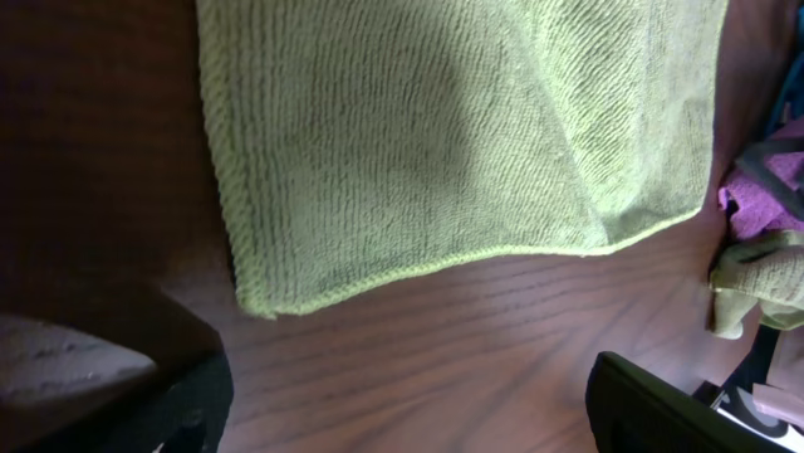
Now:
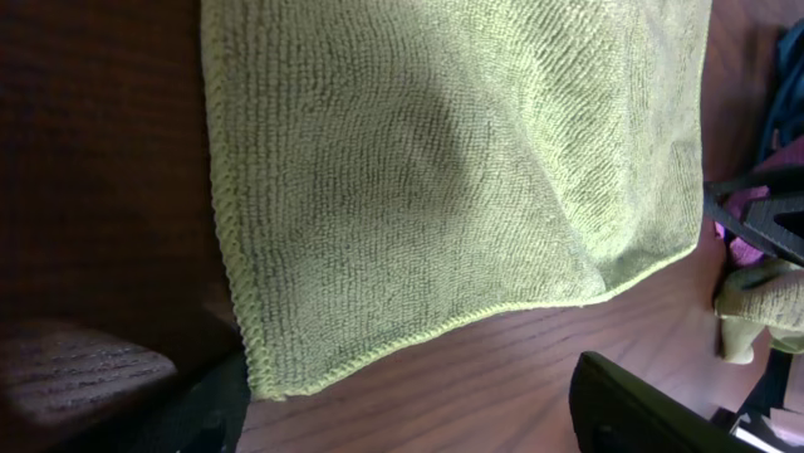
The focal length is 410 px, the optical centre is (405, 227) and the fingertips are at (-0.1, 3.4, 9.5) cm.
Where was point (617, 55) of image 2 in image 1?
out of view
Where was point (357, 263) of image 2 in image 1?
[355, 181]
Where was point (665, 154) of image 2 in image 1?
[676, 112]
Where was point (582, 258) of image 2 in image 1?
[587, 204]
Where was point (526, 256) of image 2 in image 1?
[531, 195]
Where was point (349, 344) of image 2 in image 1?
[344, 268]
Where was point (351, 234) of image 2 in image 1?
[350, 149]
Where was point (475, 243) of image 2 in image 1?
[479, 177]
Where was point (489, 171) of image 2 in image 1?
[498, 96]
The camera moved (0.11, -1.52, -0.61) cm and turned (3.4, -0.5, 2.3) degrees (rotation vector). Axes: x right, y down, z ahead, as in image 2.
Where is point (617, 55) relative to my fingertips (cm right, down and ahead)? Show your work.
Same point in image 1: out of view, so can't triangulate
Depth by eye ~ 13.4 cm
Right of the camera = (x - centre x) * depth / focal length = (617 - 405) * 13.4 / 410 = 6.9 cm
Down from the camera = (y - centre y) * depth / focal length = (55 - 227) * 13.4 / 410 = -5.6 cm
Offset = (right, down, depth) - fingertips = (6.9, -5.6, 13.4) - (-0.1, 3.4, 9.5) = (7.0, -9.0, 3.9) cm
If I closed now, would that point be between the fingertips? no
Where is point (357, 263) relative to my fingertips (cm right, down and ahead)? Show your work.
Same point in image 1: (355, 181)
Lens distortion: small
Without the rotation = (355, 181) rotated by (-3.4, 0.5, -2.3) degrees = (358, 207)
Parallax in y = 207 - 263 = -56 px
Pixels from centre = 207 - 227 = -20 px
Depth = (focal length * move down - pixels from centre * move ahead) / parallax = (410 * (-1.52) - (-20) * (-0.61)) / (-56) = (-623.2 - 12.2) / (-56) = -635.4 / (-56) = 11.3 cm
Right of the camera = (x - centre x) * depth / focal length = (357 - 405) * 11.3 / 410 = -1.3 cm
Down from the camera = (y - centre y) * depth / focal length = (263 - 227) * 11.3 / 410 = 1.0 cm
Offset = (right, down, depth) - fingertips = (-1.3, 1.0, 11.3) - (-0.1, 3.4, 9.5) = (-1.2, -2.4, 1.8) cm
If I closed now, would that point be between the fingertips? no
